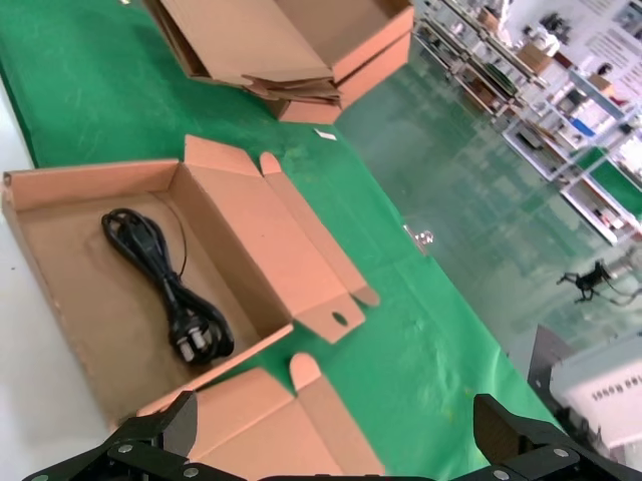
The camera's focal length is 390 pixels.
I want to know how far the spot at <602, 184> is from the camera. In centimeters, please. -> Around 454.9 cm.
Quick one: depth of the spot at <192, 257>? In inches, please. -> I'd say 18.4 in.
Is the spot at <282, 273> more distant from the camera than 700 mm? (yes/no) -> No.
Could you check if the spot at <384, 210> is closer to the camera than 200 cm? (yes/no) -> Yes.
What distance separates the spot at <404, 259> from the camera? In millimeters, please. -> I'd estimate 719 mm.
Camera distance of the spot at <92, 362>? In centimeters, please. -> Estimated at 33.6 cm.
